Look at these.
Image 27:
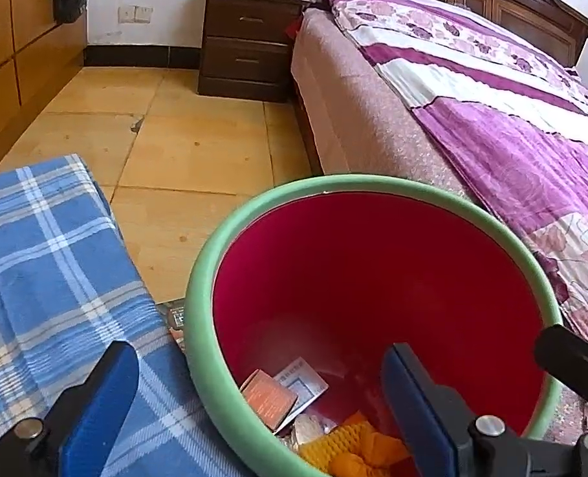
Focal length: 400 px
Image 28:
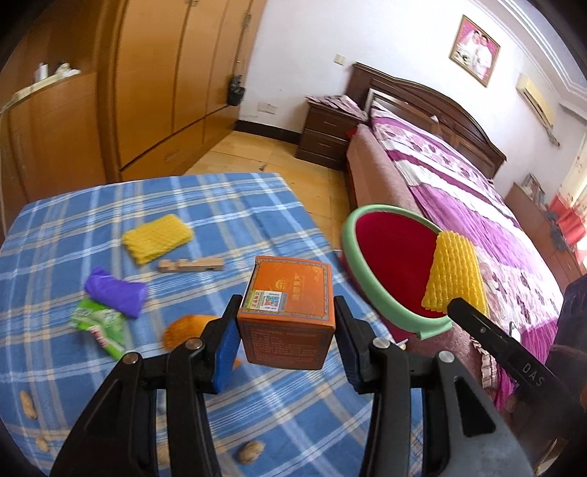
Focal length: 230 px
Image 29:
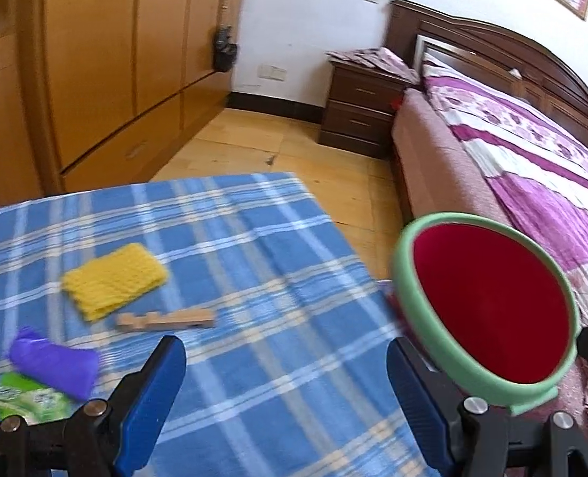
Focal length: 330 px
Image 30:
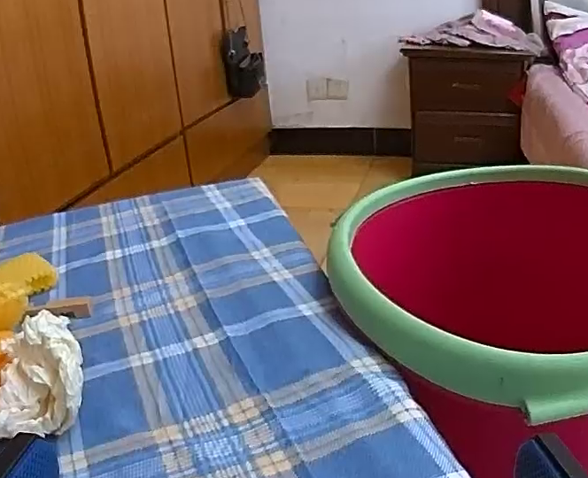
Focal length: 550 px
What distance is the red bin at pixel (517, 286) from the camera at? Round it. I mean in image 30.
45cm from the camera.
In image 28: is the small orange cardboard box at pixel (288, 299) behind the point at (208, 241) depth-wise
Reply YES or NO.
NO
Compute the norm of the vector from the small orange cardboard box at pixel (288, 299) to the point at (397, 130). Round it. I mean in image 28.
184cm or so.
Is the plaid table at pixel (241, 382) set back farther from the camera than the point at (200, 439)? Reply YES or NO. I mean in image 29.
YES
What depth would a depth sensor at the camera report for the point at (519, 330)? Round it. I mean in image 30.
47cm or so.
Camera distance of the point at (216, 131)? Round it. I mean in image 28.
156cm, roughly.
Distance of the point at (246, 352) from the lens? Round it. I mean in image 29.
About 23cm from the camera.
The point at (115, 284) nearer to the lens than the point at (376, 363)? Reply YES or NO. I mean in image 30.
NO
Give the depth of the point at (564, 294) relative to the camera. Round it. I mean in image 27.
Roughly 40cm.
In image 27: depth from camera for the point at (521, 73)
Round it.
140cm or so.
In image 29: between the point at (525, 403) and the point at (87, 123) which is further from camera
The point at (87, 123) is the farther one.
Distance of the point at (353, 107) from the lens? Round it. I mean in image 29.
That's 171cm.
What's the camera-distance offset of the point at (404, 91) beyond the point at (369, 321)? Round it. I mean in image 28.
The point at (404, 91) is farther by 127cm.
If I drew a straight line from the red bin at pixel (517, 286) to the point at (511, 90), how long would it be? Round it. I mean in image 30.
Around 151cm.
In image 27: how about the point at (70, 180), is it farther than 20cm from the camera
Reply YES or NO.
YES
